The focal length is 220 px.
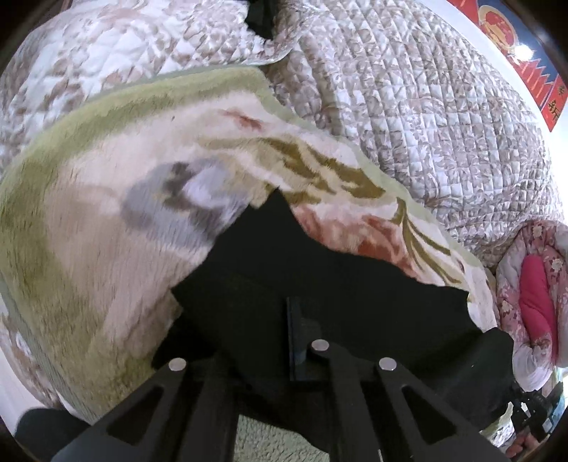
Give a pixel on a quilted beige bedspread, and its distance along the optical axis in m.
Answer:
(426, 117), 0.334 m

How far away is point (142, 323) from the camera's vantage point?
0.09 metres

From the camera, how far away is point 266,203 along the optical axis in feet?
0.55

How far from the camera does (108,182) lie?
0.12 meters

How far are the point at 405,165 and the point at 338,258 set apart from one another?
0.34 meters

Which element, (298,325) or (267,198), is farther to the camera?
(267,198)

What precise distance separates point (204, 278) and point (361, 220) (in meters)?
0.22

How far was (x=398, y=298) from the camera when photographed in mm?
195

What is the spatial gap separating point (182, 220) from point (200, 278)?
1.63 inches

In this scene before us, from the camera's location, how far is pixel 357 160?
0.34m

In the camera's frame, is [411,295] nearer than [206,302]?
No

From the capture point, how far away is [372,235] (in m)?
0.25

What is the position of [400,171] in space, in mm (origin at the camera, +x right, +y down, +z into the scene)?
(260, -158, 403)

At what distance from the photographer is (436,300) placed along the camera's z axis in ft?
0.70

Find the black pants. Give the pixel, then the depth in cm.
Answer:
[320,270], 17.5 cm

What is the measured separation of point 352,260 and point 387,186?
24.1cm

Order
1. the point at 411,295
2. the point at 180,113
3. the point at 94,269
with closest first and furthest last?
the point at 94,269 < the point at 180,113 < the point at 411,295

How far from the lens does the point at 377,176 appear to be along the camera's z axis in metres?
0.37

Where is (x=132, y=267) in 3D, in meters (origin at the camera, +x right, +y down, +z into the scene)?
(-0.081, 0.013, 0.100)
